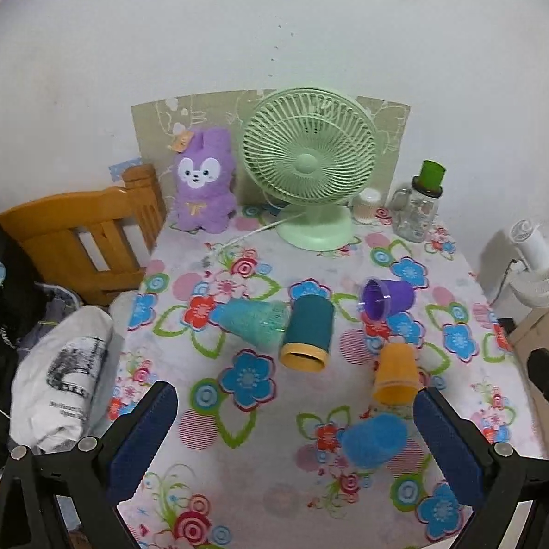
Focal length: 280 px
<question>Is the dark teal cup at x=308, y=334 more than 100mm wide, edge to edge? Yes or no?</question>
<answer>No.</answer>
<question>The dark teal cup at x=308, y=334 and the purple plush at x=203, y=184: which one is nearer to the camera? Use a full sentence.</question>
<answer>When the dark teal cup at x=308, y=334 and the purple plush at x=203, y=184 are compared by distance to the camera, the closer is the dark teal cup.</answer>
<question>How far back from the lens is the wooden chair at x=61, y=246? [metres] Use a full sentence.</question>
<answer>The range from the camera to the wooden chair at x=61, y=246 is 0.623m.</answer>
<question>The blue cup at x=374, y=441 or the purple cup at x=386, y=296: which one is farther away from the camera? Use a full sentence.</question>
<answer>In terms of distance to the camera, between the blue cup at x=374, y=441 and the purple cup at x=386, y=296 the larger belongs to the purple cup.</answer>
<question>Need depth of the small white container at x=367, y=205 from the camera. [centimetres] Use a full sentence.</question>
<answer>Seen from the camera, the small white container at x=367, y=205 lies at a depth of 60.2cm.</answer>
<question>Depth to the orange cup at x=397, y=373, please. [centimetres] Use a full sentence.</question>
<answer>The orange cup at x=397, y=373 sits 34.3cm from the camera.</answer>
